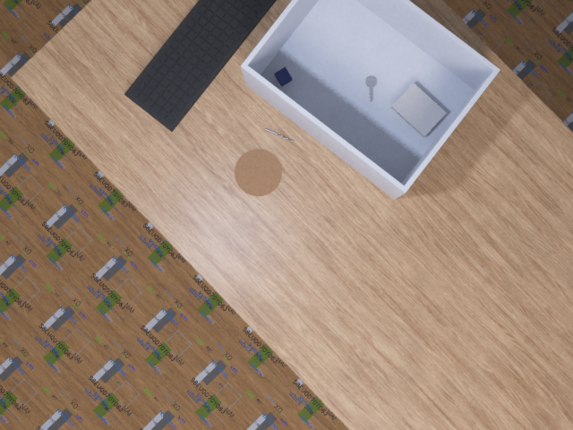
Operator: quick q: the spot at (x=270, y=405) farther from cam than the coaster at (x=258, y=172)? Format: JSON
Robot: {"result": true}
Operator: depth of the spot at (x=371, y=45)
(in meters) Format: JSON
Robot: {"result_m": 2.2}
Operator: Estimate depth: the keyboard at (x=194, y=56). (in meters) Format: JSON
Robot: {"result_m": 2.1}
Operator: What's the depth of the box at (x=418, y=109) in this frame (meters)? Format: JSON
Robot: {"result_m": 2.1}
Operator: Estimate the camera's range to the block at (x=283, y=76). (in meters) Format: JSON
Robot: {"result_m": 2.1}
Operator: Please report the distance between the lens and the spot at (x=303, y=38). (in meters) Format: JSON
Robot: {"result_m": 2.2}
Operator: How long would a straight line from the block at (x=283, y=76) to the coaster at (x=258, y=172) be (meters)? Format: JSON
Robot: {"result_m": 0.2}
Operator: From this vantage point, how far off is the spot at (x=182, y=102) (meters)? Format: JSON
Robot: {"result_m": 2.1}
